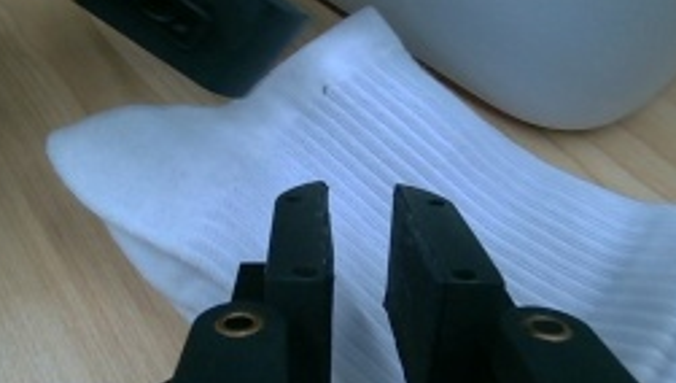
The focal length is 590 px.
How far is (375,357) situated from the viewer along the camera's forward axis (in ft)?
0.380

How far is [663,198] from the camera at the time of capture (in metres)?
0.161

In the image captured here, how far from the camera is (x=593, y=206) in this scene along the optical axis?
14.7 centimetres

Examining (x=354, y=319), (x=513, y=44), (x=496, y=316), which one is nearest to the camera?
(x=496, y=316)

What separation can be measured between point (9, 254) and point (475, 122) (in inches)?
5.17

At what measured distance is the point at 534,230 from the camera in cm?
14.3

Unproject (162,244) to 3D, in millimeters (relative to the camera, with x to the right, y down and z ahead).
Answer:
(-39, 12, 128)

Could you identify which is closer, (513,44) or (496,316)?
(496,316)

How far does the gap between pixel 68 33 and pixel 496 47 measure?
142mm

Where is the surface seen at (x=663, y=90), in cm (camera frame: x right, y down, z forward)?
(9.8, -3.0, 18.2)

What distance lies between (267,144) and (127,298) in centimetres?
5.3

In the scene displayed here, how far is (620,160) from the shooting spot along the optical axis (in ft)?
0.550

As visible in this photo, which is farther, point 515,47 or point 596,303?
point 515,47

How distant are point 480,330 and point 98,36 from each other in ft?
0.573

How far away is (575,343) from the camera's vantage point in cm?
6.7

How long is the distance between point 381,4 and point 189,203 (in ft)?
0.286

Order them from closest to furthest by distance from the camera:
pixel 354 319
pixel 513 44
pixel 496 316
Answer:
pixel 496 316
pixel 354 319
pixel 513 44

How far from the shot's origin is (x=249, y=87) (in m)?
0.127

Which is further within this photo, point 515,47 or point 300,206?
point 515,47

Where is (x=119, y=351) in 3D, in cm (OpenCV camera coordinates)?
(-5.3, 3.9, 13.7)

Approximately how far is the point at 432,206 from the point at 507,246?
55 millimetres

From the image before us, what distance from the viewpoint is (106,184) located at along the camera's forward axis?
0.435 feet

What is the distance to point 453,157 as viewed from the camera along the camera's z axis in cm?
15.5
